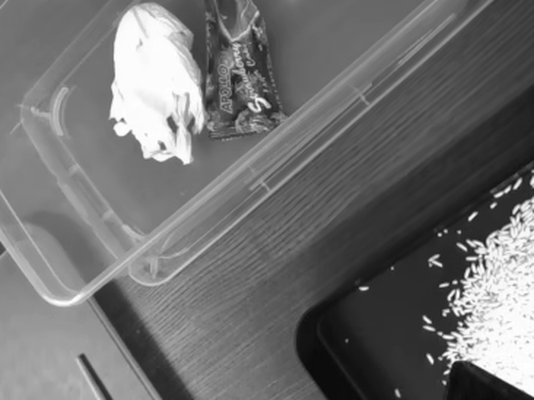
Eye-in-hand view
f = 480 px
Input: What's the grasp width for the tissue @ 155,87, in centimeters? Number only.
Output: 6
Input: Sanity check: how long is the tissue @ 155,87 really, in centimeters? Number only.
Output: 10
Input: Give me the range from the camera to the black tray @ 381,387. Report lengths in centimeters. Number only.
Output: 30
